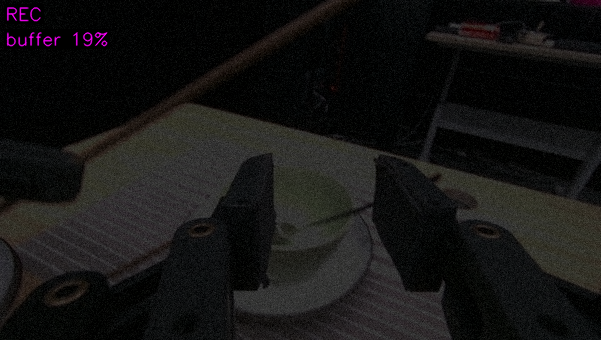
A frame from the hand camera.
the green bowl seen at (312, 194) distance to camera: 31.4 centimetres
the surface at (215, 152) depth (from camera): 48.2 centimetres
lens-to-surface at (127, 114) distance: 126.1 centimetres
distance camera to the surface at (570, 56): 108.4 centimetres
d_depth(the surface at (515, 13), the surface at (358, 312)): 124.9 centimetres
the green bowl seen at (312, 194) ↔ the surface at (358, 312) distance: 11.6 centimetres
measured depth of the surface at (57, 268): 27.6 centimetres
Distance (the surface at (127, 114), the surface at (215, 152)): 98.7 centimetres
